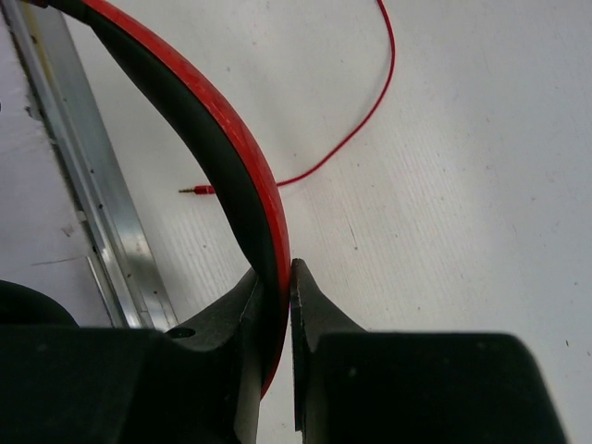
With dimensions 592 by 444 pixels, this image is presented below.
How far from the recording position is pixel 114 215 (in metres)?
0.29

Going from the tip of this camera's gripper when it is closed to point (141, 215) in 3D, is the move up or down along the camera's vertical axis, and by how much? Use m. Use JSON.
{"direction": "up", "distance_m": 0.026}

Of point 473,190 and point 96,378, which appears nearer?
point 96,378

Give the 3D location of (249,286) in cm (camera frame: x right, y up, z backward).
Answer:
(-1.5, -1.9, -11.7)

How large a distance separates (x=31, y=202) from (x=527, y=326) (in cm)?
42.1

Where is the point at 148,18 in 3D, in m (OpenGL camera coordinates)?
(-0.120, 0.169, -0.290)

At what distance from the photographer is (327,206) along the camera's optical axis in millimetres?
298

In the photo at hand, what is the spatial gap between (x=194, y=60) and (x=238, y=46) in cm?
3.7

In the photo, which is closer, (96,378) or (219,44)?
(96,378)

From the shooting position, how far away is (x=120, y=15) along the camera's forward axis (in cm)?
9.5

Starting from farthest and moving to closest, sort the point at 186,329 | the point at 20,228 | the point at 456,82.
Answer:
the point at 456,82 > the point at 20,228 > the point at 186,329

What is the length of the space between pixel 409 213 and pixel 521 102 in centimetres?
13.9

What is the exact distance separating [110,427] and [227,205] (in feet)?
0.28

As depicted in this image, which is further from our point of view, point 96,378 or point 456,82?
point 456,82

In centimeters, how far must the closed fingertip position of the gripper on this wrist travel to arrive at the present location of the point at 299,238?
14.7

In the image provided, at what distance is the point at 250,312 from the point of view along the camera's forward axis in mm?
94

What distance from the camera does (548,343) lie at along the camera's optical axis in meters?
0.31

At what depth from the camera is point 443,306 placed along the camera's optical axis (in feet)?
0.99

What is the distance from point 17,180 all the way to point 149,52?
259 millimetres

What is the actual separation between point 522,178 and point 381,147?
12.6 centimetres

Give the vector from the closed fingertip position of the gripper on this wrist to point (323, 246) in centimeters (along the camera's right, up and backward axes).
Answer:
(2.8, 0.1, -14.8)

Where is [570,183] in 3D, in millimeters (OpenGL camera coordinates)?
(238, 38, -311)

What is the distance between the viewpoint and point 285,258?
11.8 cm

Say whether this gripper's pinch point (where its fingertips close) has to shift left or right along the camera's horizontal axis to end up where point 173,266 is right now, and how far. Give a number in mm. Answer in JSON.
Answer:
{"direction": "left", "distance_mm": 92}

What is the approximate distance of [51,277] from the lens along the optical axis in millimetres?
283

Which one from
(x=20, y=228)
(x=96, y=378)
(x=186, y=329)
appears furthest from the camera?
(x=20, y=228)

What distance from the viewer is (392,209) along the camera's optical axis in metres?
0.30
